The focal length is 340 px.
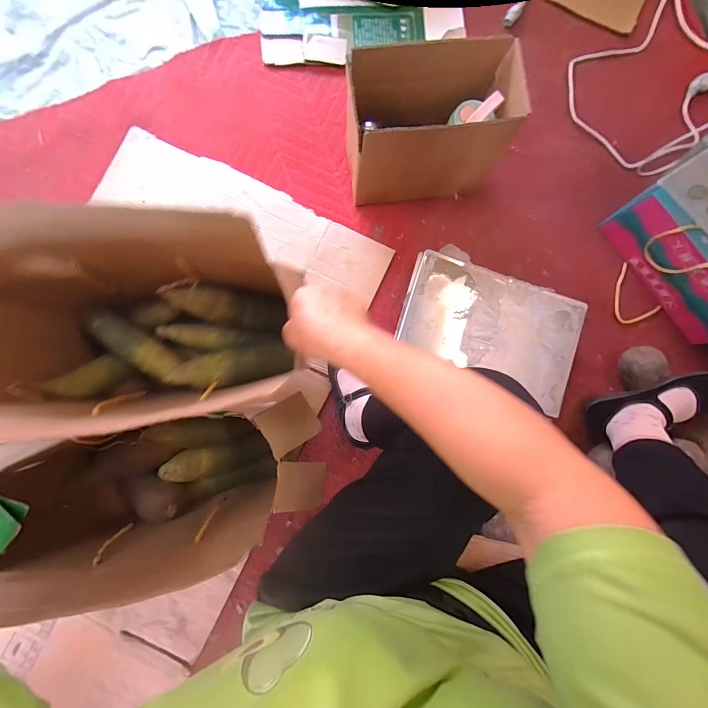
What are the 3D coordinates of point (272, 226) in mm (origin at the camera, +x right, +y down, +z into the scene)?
(-175, -273, 735)

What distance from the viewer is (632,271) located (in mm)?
764

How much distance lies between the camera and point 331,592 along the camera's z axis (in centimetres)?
34.1

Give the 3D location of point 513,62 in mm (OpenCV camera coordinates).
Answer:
(256, -468, 550)

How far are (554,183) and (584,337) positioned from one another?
1.171 ft

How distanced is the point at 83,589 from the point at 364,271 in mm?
652

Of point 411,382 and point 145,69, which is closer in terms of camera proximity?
point 411,382

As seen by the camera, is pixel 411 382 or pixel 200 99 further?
pixel 200 99

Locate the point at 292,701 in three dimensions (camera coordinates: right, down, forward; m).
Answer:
(-0.035, 0.196, 0.194)

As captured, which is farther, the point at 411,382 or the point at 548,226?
the point at 548,226

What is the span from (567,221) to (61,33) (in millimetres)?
1220

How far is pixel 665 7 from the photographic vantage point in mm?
808

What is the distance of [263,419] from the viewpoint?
18.37 inches

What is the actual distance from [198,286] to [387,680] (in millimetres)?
465

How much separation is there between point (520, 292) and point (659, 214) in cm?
30.9

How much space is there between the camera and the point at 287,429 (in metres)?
0.47

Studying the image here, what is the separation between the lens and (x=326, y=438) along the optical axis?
71.7cm

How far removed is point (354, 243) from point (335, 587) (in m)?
0.62

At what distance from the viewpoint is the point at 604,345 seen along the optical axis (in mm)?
765

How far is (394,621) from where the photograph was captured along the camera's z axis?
0.29 meters

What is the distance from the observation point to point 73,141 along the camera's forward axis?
0.75 m
